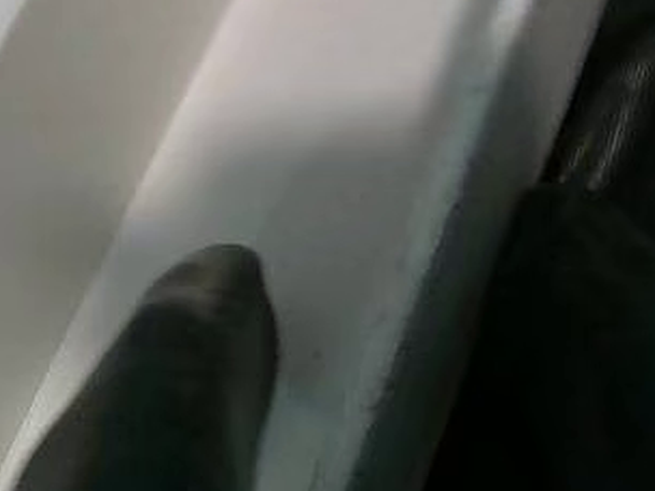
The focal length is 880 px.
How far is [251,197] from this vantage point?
12.8 centimetres

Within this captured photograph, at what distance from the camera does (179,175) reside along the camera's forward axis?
0.446 ft

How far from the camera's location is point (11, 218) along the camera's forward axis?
0.119 meters

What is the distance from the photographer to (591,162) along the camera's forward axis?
4.10 inches

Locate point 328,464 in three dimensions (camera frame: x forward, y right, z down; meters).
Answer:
(0.082, 0.000, 0.020)

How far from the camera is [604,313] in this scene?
0.075 metres

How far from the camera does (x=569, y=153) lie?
10.6 cm

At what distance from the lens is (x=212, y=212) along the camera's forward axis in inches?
5.09

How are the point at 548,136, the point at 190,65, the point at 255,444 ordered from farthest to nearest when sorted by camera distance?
the point at 190,65 > the point at 548,136 > the point at 255,444

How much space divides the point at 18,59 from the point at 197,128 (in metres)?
0.033

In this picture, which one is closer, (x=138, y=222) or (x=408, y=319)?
(x=408, y=319)

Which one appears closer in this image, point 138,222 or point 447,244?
point 447,244

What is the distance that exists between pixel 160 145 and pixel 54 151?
0.021m

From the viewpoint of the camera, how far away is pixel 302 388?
10.2 centimetres

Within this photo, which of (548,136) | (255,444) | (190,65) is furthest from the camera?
(190,65)

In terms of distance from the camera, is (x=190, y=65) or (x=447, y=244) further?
(x=190, y=65)

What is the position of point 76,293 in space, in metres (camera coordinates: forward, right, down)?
(0.132, -0.038, 0.007)

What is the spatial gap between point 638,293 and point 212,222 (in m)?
0.069

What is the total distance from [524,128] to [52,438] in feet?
0.200

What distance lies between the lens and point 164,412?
67 millimetres

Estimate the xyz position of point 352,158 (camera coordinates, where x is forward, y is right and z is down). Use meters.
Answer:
(0.123, 0.004, -0.012)
